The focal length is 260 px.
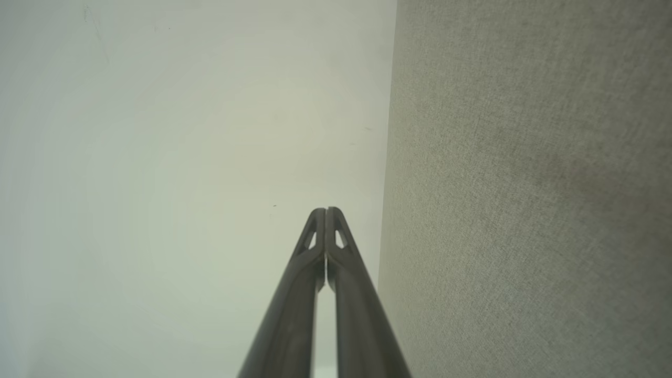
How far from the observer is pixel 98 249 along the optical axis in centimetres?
49.3
